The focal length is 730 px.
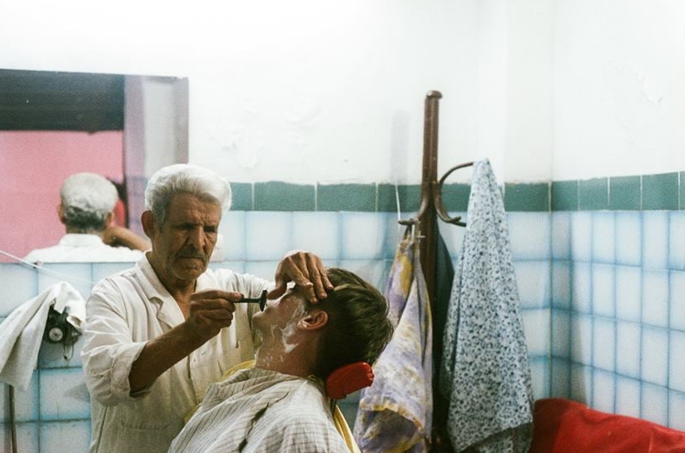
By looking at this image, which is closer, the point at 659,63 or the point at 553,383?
the point at 659,63

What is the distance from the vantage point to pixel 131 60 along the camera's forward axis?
2.42 meters

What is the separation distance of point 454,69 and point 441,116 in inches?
7.5

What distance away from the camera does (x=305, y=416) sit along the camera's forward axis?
1.51m

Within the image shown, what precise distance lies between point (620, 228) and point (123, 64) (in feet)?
5.60

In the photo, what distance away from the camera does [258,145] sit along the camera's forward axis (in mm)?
2524

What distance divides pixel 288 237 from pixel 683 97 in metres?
1.33

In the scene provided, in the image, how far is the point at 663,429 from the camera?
2030mm

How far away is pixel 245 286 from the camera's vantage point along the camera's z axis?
2.21m

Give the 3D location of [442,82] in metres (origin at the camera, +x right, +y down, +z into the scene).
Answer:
(0.37, -0.54, 2.72)

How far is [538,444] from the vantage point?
2.39 meters

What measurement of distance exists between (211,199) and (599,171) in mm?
1307

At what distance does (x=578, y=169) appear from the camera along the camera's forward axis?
2558 mm

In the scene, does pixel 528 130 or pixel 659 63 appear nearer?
pixel 659 63

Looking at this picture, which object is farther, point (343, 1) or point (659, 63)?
point (343, 1)

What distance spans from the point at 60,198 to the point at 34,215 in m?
0.09

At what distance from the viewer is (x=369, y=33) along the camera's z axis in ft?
8.66

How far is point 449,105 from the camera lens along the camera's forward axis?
2.73m

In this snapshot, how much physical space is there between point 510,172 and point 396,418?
988 mm

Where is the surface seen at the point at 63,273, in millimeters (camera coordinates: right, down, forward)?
(-892, 149, 2358)

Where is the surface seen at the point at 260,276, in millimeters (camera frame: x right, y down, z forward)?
(-283, 172, 2513)
